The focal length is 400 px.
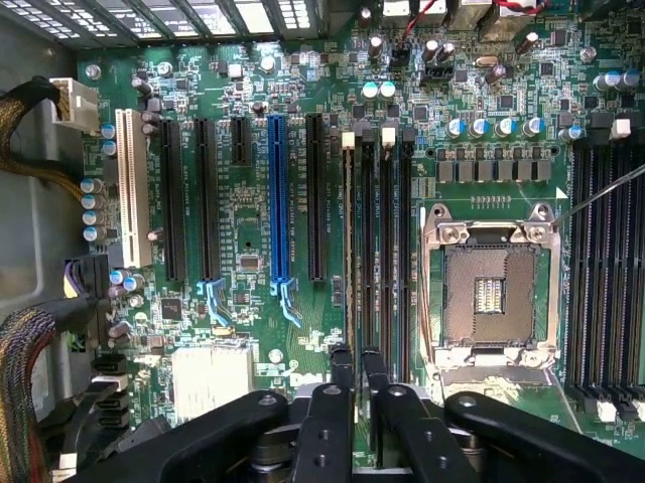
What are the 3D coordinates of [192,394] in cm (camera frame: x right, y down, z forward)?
(-7.4, 8.6, 22.8)

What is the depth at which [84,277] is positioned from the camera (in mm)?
209

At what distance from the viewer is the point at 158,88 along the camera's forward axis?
222 millimetres

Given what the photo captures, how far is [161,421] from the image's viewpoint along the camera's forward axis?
19.3 centimetres

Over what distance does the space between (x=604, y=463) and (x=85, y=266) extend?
23.0cm

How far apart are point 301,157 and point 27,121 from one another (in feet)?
0.46

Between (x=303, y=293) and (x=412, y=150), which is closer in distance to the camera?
(x=412, y=150)

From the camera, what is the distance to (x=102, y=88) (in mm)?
223

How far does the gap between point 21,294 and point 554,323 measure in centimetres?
28.1

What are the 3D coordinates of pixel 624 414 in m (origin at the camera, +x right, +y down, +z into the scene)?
(0.160, 0.089, 0.207)

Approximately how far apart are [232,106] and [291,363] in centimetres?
15.1

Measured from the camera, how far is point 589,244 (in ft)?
0.70

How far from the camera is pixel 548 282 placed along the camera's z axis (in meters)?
0.22

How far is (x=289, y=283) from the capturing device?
218 millimetres

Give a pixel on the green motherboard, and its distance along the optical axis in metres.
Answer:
[251,252], 0.228 metres

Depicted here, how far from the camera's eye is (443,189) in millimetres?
218
